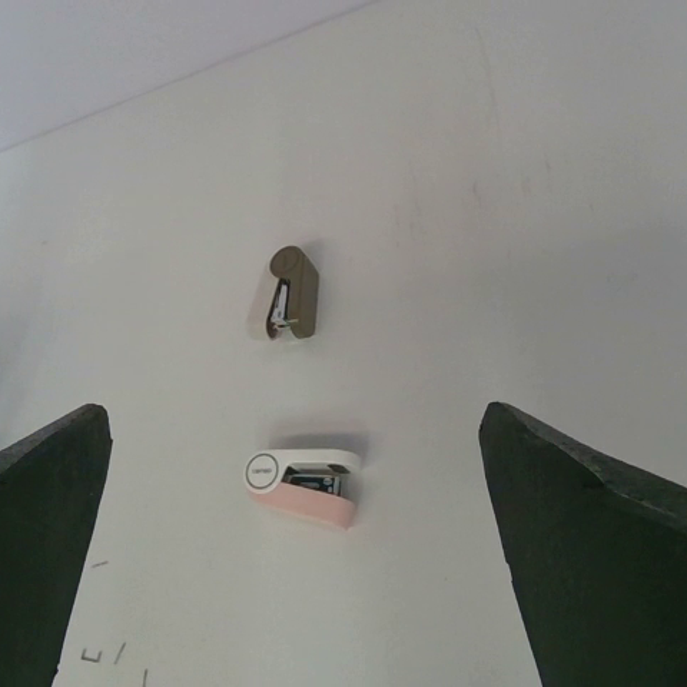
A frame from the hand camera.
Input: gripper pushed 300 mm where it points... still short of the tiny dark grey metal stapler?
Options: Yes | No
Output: No
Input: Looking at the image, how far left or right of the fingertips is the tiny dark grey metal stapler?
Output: Left 2 mm.
